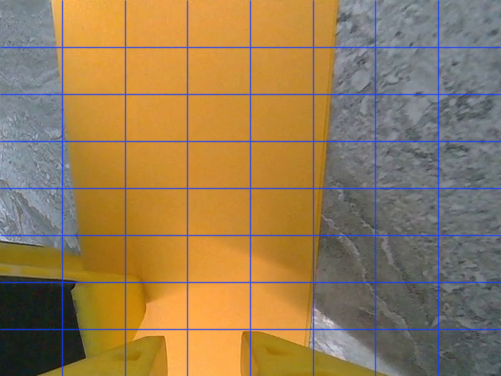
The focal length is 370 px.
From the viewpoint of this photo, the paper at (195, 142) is 11 cm away.
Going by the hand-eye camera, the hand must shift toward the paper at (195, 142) up.
